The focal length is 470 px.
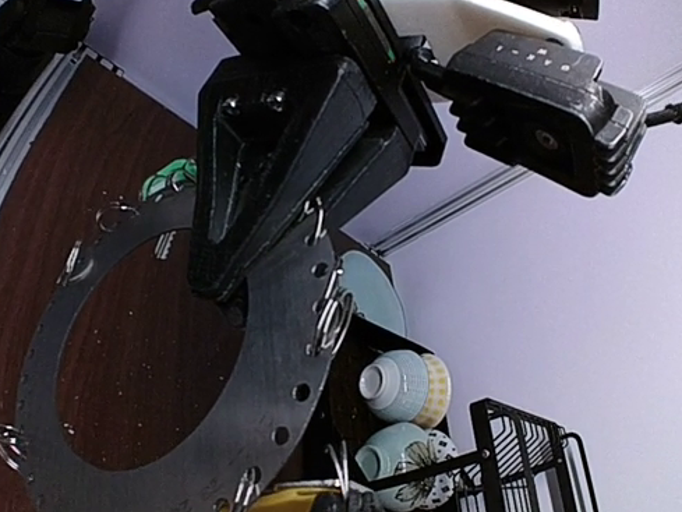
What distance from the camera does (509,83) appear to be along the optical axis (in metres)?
0.107

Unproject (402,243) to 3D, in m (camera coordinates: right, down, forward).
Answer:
(0.131, -0.027, 1.005)

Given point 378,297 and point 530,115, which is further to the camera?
point 378,297

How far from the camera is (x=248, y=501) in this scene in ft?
0.314

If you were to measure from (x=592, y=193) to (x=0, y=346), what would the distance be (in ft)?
1.368

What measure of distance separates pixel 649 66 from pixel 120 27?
0.893 m

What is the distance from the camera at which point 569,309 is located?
2.304ft

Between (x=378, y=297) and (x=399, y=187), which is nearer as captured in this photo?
(x=378, y=297)

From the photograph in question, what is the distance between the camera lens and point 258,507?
9.9 centimetres

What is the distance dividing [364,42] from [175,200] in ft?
0.299

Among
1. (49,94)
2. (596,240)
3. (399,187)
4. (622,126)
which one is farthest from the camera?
(399,187)

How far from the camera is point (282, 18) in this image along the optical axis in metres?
0.125

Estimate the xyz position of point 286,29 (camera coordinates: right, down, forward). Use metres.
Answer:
(-0.016, -0.067, 0.129)

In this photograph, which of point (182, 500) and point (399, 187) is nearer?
point (182, 500)

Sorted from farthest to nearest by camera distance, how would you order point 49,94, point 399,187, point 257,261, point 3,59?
point 399,187, point 49,94, point 3,59, point 257,261

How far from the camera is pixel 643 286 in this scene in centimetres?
63.0

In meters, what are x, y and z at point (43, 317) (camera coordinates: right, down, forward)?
(-0.120, 0.025, 0.165)

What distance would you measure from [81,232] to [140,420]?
0.200 metres

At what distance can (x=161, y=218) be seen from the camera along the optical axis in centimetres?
17.0

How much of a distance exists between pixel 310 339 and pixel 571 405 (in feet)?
2.160

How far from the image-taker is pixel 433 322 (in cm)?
86.7

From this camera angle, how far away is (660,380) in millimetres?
556

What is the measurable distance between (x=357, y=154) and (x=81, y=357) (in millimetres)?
356
